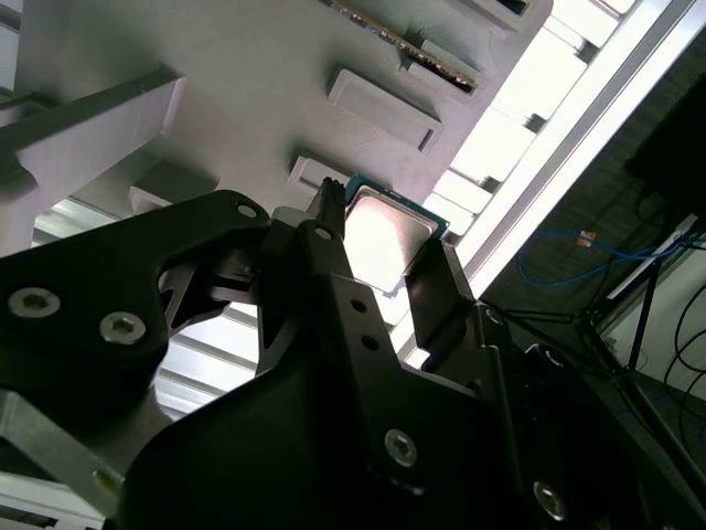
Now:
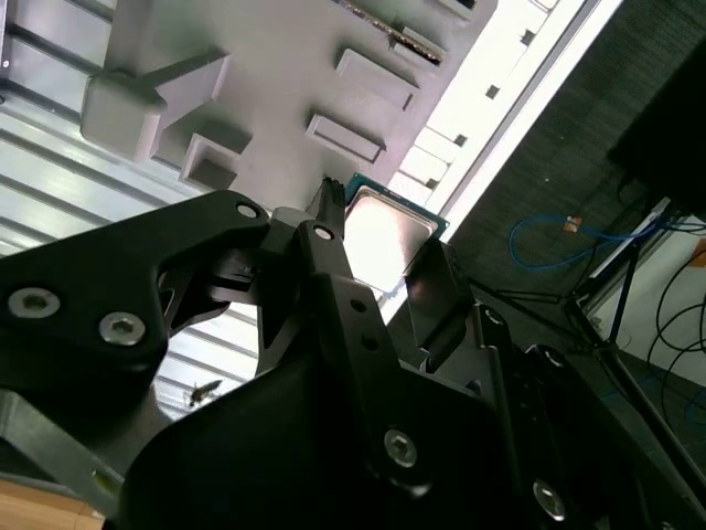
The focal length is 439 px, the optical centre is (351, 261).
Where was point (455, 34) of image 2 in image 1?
[492, 49]
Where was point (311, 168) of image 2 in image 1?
hidden
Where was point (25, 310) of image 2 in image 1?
on the gripper
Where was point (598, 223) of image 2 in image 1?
[613, 238]
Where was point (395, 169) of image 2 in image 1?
hidden
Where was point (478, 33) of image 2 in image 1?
[524, 48]
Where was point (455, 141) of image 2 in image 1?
[482, 186]
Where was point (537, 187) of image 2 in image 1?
hidden
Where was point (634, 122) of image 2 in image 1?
[655, 131]
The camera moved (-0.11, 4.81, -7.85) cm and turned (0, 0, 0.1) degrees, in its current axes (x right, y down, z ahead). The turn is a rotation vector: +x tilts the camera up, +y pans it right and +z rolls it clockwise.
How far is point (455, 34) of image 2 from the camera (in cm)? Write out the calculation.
In image 1: (492, 49)
Lens distortion: small
Without the rotation = (492, 49) rotated by (0, 0, -0.1) degrees = (492, 49)
Disparity in x = 492 - 455 = 37 px
Pixels from centre = 492 - 351 = 141 px
Depth = (focal length * move right - pixels from centre * move ahead) / disparity = (439 * (-0.11) - 141 * (-7.85)) / 37 = (-48.29 - (-1106.85)) / 37 = 1058.56 / 37 = 28.6 cm
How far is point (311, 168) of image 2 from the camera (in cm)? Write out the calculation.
In image 1: hidden, so can't triangulate
Depth by eye ≈ 33.7 cm
